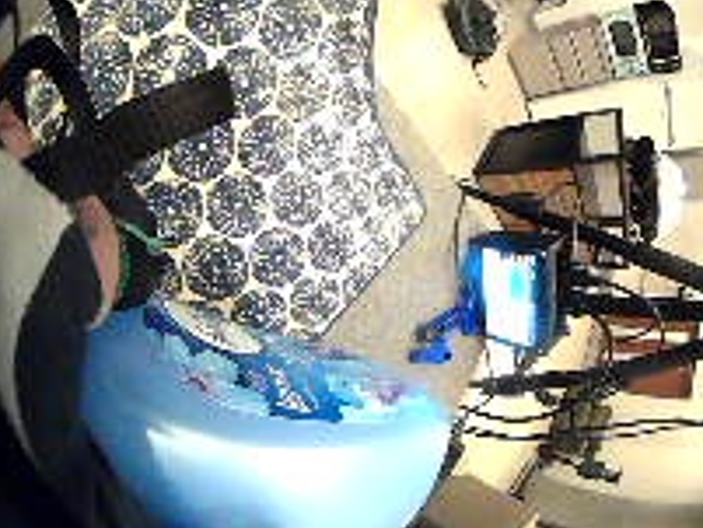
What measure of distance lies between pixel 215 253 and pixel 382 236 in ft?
0.429

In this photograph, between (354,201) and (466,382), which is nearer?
(354,201)

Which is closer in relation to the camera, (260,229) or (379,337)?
(260,229)

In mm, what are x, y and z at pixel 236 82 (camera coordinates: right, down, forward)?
(-74, -98, 130)

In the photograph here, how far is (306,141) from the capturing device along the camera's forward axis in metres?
0.175

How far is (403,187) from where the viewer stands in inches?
9.07

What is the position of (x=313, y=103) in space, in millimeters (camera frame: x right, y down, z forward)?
(-32, -107, 164)

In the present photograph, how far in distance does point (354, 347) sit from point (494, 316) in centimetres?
17.7

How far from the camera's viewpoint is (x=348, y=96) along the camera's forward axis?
0.576 feet

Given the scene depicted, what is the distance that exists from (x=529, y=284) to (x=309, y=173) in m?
0.240

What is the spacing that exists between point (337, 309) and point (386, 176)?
117mm

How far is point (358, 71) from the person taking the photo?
0.165 metres

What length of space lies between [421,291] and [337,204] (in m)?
0.130

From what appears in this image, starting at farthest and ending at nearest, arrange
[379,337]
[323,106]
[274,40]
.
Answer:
[379,337] > [323,106] > [274,40]

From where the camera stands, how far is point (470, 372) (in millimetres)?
331

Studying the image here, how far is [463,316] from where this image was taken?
294 mm

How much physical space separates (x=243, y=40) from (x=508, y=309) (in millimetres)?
342

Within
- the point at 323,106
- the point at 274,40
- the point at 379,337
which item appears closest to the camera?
the point at 274,40

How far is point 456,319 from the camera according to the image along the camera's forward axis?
29.9 centimetres

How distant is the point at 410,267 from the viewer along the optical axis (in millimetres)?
258

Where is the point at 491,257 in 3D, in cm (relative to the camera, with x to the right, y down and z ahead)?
(15.7, -0.4, 27.4)

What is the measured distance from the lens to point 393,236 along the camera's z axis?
23.3 cm

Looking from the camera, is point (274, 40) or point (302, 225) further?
point (302, 225)
